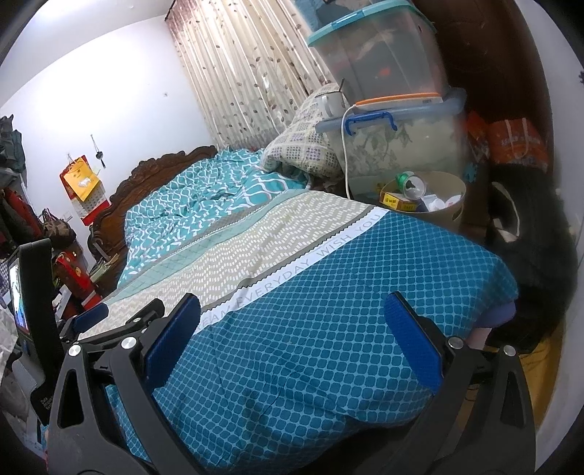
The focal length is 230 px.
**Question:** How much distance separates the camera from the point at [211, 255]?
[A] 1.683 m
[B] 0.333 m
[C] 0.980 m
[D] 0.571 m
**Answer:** [D]

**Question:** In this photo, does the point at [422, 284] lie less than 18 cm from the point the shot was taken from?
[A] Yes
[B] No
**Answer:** [B]

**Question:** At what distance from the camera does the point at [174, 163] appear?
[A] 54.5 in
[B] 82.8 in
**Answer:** [B]

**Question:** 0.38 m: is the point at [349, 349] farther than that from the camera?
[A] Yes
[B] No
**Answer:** [B]

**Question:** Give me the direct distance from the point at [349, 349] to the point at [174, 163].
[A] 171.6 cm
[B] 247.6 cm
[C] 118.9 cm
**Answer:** [B]

